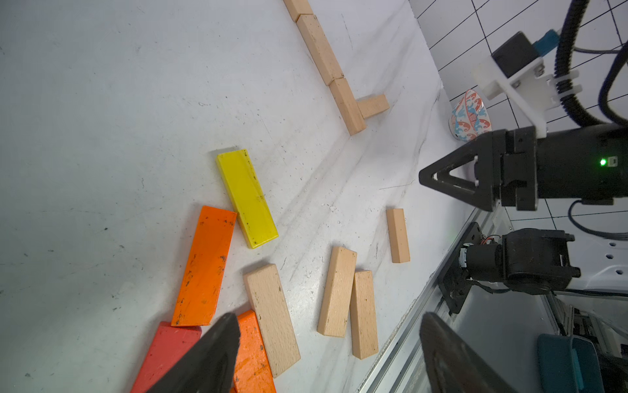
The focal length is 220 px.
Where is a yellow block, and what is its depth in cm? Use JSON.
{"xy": [243, 186], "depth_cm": 21.1}
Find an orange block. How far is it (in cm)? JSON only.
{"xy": [197, 300], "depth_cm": 17.5}
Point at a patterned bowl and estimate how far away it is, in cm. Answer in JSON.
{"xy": [469, 123], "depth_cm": 47.0}
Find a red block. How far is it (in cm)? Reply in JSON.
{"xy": [173, 341], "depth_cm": 16.2}
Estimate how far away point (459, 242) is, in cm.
44.1
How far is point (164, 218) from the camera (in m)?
0.184
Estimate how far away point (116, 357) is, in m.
0.154
